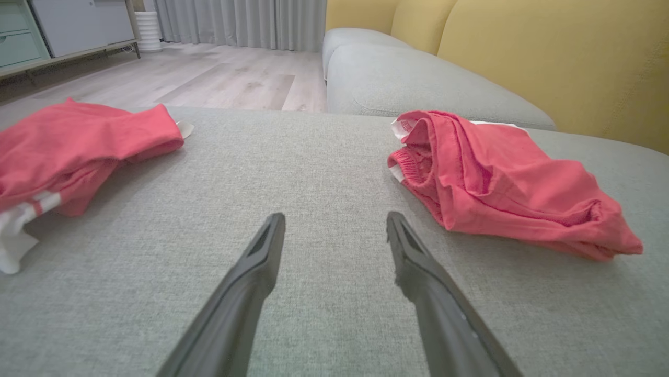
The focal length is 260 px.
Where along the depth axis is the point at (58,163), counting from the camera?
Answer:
Looks like 156 mm.
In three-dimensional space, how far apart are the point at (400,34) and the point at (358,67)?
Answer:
Approximately 1642 mm.
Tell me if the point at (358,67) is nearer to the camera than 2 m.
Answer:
Yes
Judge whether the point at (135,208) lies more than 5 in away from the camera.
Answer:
Yes
